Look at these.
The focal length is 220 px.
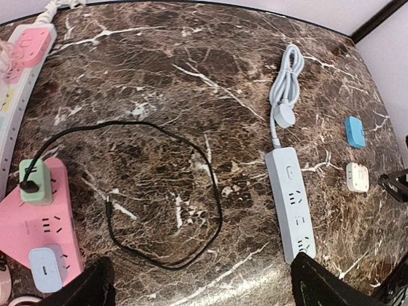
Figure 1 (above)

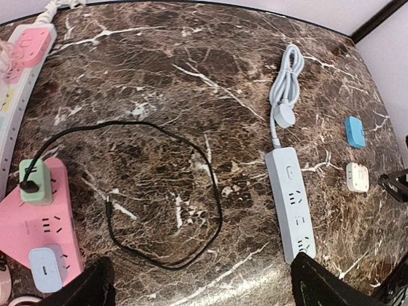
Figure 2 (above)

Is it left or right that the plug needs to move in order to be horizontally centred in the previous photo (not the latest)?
Right

